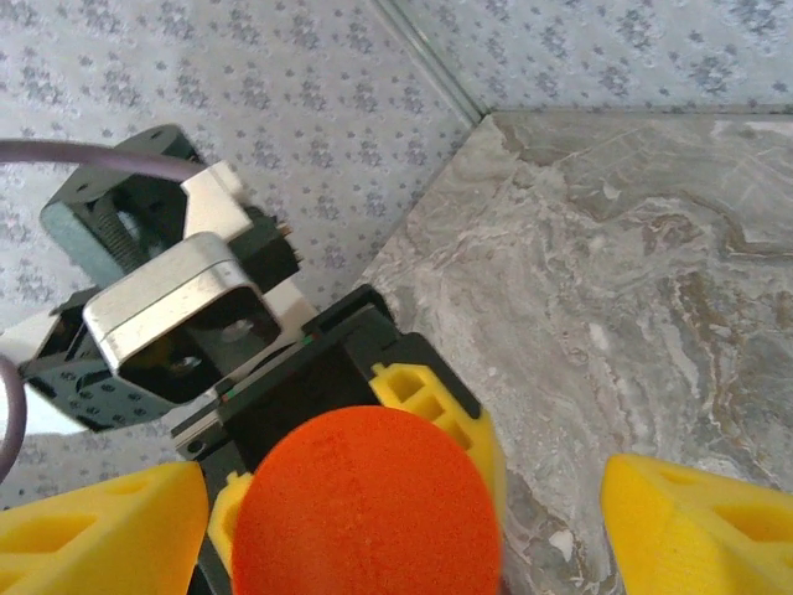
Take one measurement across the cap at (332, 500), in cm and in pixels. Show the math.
Actual span ≈ 4.5 cm
Opposite edges: (242, 500), (490, 500)
Apparent span = 490 − 242 = 248 px
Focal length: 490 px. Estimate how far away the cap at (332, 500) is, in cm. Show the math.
Depth = focal length × actual span / apparent span = 490 × 4.5 / 248 = 8.9 cm
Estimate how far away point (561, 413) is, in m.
0.427
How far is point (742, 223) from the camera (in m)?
0.407
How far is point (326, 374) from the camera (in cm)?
18.5
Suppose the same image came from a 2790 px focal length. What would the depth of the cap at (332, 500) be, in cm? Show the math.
Depth = focal length × actual span / apparent span = 2790 × 4.5 / 248 = 50.6 cm
